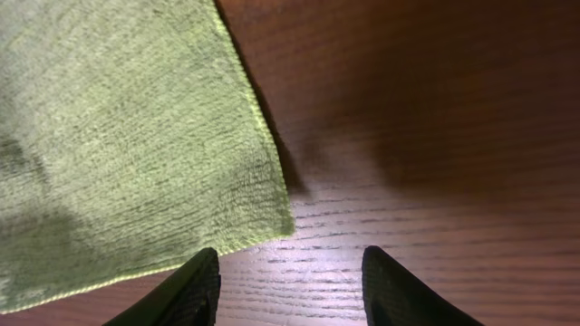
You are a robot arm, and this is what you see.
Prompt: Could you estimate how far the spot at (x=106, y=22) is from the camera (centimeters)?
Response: 14.4

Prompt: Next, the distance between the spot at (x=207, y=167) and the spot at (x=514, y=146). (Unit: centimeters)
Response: 12.5

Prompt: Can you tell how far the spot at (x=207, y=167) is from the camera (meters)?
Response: 0.142

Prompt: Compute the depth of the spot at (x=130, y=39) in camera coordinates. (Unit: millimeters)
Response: 141

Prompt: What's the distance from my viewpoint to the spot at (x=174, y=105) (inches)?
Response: 5.6

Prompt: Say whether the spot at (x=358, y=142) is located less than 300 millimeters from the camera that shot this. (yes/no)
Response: Yes

